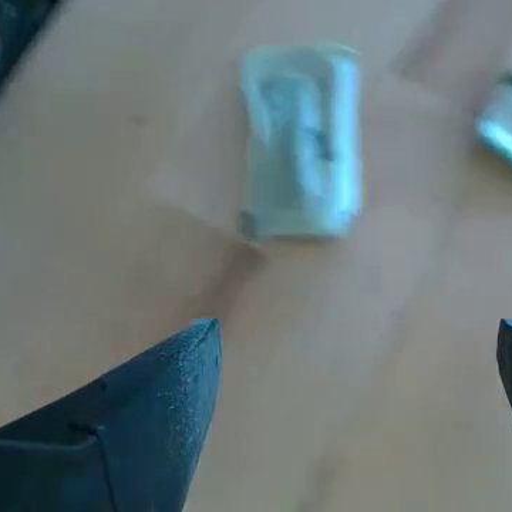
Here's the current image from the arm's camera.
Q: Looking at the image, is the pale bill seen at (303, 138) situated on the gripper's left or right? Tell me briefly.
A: Hmm, left.
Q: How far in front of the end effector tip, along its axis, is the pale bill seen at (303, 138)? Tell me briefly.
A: Estimated 1.9 inches.
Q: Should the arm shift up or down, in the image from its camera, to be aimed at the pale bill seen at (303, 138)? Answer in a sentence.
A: The gripper should go up.
